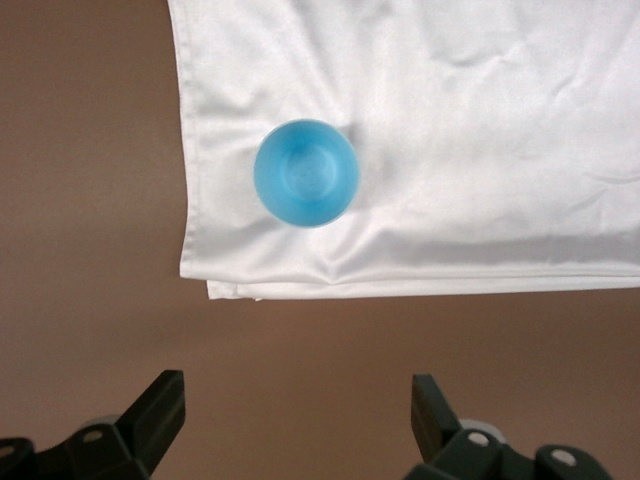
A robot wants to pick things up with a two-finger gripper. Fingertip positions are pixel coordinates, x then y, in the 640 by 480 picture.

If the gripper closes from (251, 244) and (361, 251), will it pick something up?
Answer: No

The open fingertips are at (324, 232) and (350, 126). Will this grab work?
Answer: Yes

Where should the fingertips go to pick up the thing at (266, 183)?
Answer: [[281, 120], [334, 224]]

